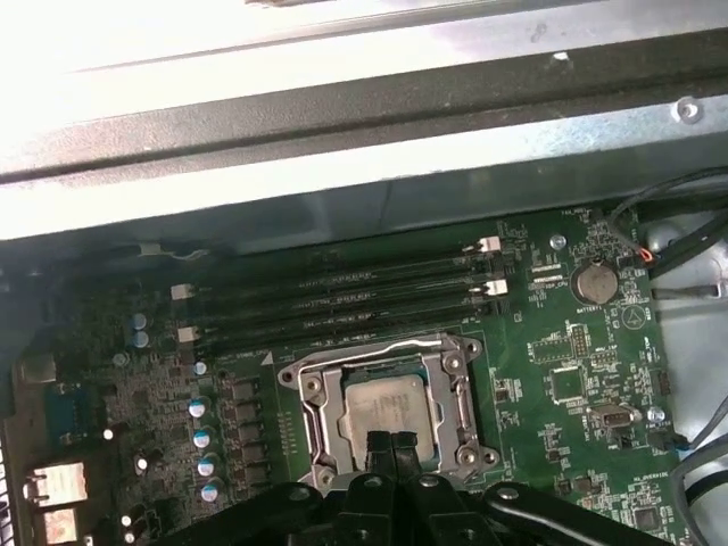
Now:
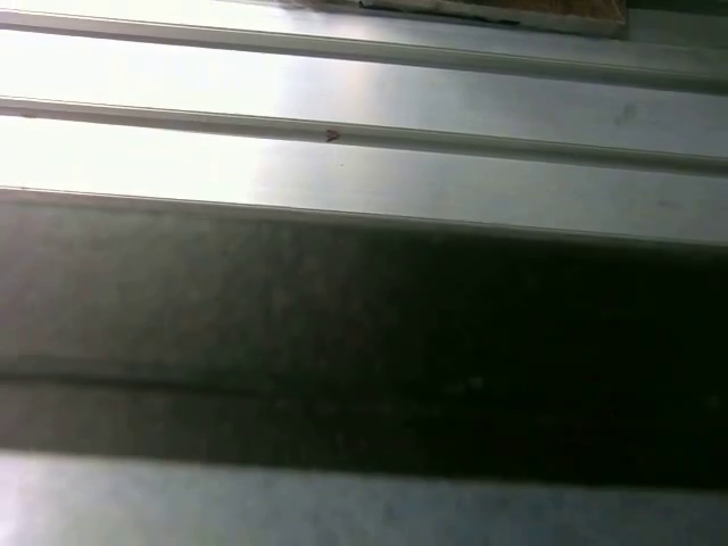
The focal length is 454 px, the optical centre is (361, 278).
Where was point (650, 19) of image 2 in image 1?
out of view
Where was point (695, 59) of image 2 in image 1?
out of view
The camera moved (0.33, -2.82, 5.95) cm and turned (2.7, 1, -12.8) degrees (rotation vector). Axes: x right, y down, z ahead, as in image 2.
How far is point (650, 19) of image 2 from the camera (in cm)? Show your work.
Same point in image 1: out of view, so can't triangulate
Depth ~ 20.8 cm
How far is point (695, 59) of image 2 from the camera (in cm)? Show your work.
Same point in image 1: out of view, so can't triangulate
Depth ~ 20.6 cm
